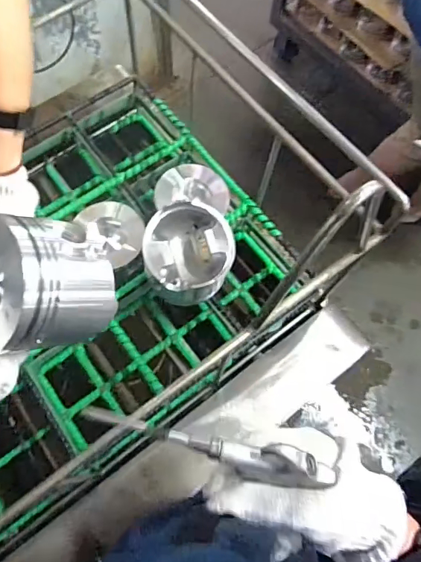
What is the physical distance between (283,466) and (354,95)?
1.547 m

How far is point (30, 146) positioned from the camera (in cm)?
73.3

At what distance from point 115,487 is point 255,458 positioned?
366 mm

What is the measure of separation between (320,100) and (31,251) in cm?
158.9

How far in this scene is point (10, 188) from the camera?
1.761 ft

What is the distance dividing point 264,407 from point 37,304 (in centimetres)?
39.9

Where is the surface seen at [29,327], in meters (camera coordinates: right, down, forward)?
(-0.133, 0.034, 0.327)

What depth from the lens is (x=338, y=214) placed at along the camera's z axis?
1.008ft

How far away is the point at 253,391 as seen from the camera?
2.105ft

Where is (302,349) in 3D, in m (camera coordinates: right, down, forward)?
(0.129, 0.097, 0.655)

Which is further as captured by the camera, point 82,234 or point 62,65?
point 62,65

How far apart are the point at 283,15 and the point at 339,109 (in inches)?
15.23

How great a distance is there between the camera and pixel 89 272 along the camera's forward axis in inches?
14.52

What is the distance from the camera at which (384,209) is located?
1.530 ft

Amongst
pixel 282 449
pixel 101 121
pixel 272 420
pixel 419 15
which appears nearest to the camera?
pixel 282 449

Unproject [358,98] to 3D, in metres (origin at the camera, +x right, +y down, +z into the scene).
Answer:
(0.508, -0.630, 1.565)

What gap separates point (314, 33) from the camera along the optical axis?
154.6 centimetres

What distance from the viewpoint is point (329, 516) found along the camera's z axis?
341 millimetres

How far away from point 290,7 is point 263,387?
1.437 m

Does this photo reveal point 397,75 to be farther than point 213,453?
Yes

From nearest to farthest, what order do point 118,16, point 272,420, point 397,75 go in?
1. point 272,420
2. point 118,16
3. point 397,75

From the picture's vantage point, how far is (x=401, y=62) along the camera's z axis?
1391mm

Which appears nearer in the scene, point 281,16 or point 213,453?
point 213,453
